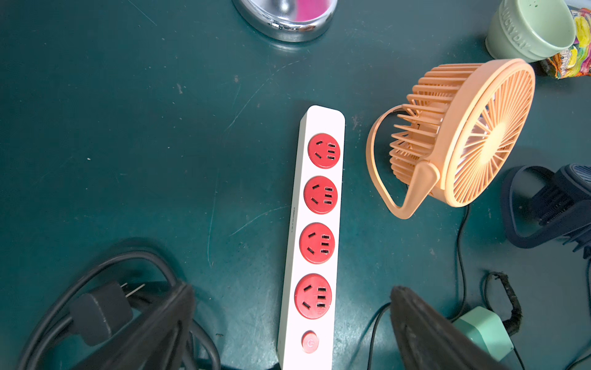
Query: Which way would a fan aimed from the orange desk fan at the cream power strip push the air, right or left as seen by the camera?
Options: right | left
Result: left
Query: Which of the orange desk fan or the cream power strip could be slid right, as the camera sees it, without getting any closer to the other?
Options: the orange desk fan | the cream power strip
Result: the orange desk fan
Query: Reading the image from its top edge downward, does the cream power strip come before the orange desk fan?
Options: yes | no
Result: no
